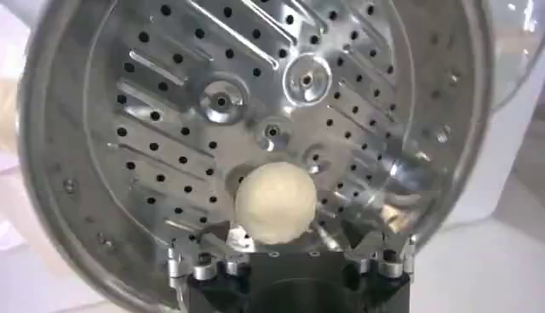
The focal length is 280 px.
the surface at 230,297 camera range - 0.111 m
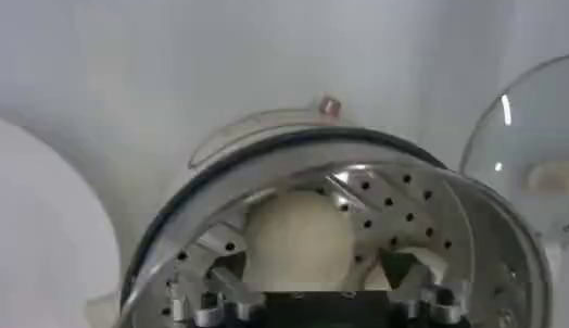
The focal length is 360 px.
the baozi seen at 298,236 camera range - 0.216 m
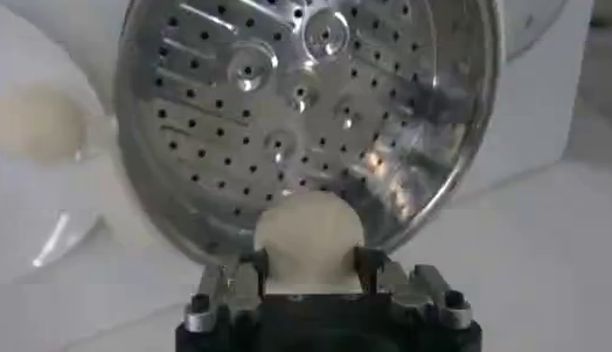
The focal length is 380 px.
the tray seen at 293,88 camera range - 0.330 m
